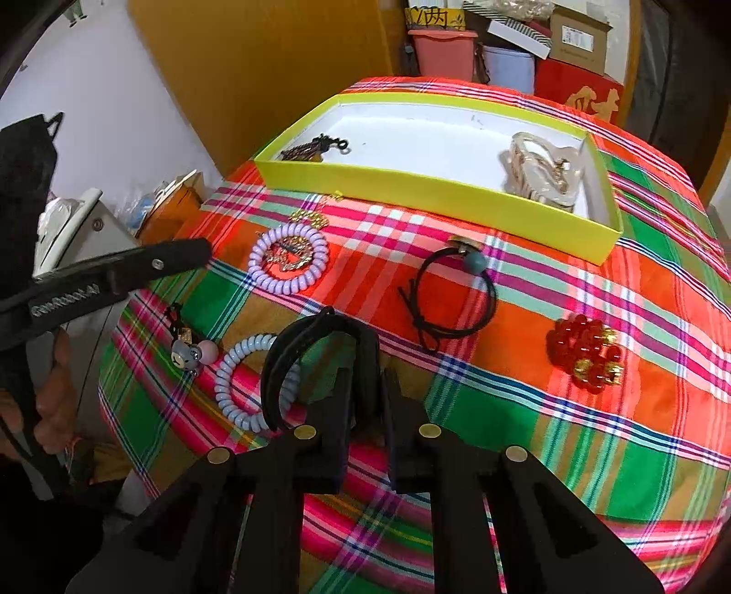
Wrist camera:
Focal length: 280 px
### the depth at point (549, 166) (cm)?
14.3 cm

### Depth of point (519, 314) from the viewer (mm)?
135 mm

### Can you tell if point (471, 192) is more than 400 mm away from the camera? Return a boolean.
false

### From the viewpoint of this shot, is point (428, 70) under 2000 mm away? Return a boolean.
true

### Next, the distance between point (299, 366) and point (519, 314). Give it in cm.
12.2 cm

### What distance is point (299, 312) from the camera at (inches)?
6.4 in

